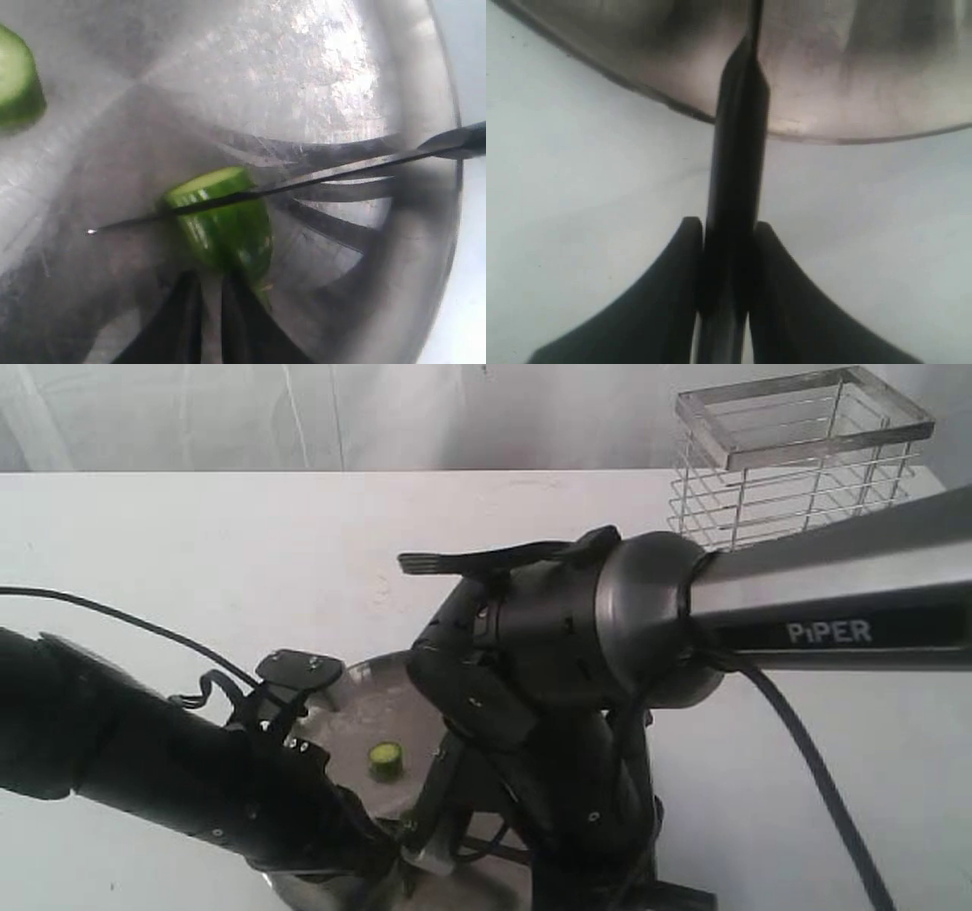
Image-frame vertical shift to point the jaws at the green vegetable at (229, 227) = up
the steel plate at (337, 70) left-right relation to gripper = right
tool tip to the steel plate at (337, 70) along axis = 7.7 centimetres
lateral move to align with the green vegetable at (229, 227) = right by 0.5 centimetres
